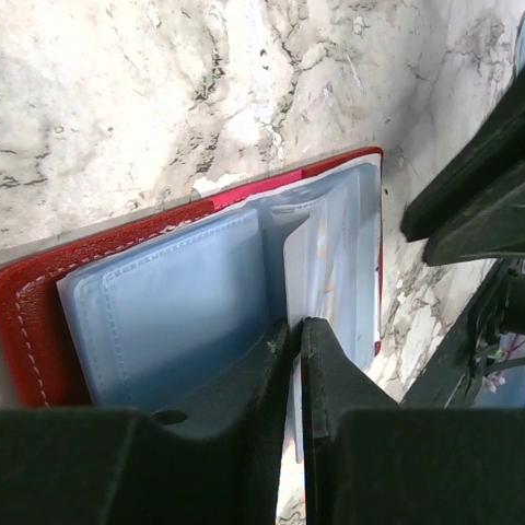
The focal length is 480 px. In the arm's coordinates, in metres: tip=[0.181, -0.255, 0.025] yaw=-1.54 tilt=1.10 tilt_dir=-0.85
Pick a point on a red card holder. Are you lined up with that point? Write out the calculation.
Red card holder: at (24, 303)
Where the gripper would land if lowered straight down: (251, 315)
Offset right in the image ≈ -0.071 m
Offset up in the image ≈ 0.026 m
Image right, in the arm's axes = (cos(yaw), sin(yaw)) = (cos(-1.54), sin(-1.54)) = (0.031, -1.000)
Image up, in the arm's axes = (-sin(yaw), cos(yaw)) = (1.000, 0.031)
Move = offset right · image right + offset up · image up = -0.071 · (0.031, -1.000) + 0.026 · (1.000, 0.031) = (0.024, 0.072) m
Goal = tip + move = (0.181, -0.255) + (0.024, 0.072) = (0.205, -0.183) m
Length of the move = √(0.024² + 0.072²) = 0.076 m
Lined up (within 0.02 m)? 0.076 ≥ 0.02, so no
